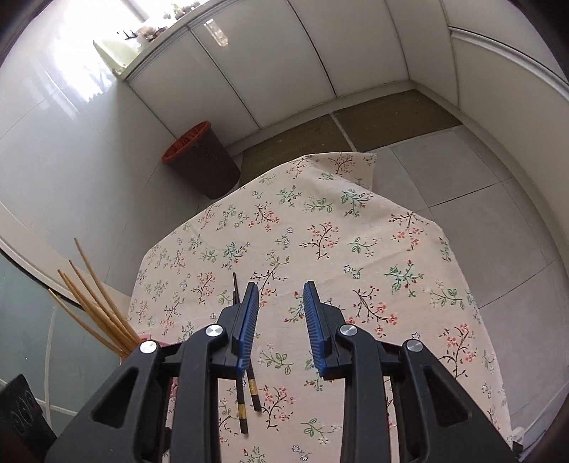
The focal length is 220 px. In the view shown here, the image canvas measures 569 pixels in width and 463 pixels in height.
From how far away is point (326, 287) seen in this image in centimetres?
24.5

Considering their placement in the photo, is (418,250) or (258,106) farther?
(258,106)

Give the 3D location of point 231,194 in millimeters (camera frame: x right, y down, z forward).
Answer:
(-94, -80, 412)

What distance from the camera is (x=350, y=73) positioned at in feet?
2.444

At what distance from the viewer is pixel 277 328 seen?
24.3 centimetres

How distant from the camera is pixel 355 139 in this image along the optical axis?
2.512ft

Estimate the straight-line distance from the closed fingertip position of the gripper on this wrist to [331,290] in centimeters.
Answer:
12.6

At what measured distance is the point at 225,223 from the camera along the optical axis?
38.0cm

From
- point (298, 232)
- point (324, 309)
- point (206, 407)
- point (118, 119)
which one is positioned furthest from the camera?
point (118, 119)

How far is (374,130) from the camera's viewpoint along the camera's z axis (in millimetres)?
742

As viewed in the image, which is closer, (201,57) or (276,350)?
(276,350)

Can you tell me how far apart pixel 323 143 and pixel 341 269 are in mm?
725

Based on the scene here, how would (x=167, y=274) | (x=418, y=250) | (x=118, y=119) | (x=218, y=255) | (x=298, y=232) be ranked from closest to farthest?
(x=418, y=250)
(x=298, y=232)
(x=218, y=255)
(x=167, y=274)
(x=118, y=119)

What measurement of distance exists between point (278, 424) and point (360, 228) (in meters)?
0.254

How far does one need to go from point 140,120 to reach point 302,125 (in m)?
0.781

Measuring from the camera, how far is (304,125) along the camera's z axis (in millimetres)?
974

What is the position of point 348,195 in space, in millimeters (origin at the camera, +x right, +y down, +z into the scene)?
(94, -56, 289)

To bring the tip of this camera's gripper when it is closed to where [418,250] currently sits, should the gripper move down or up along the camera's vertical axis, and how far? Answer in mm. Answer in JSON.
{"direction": "up", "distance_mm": 21}

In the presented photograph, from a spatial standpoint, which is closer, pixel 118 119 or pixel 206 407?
pixel 206 407

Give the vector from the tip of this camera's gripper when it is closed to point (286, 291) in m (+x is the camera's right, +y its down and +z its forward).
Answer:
(0.006, 0.032, 0.136)

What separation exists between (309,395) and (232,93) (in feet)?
3.441

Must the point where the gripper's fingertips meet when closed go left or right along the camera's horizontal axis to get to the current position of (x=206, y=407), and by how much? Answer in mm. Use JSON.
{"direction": "left", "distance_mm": 21}

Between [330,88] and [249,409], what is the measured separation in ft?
3.614

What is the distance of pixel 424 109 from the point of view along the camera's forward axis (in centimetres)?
67.3

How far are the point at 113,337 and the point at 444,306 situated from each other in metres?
0.375

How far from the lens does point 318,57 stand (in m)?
0.686

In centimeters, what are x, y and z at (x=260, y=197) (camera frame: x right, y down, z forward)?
(-3.4, -6.7, 37.1)
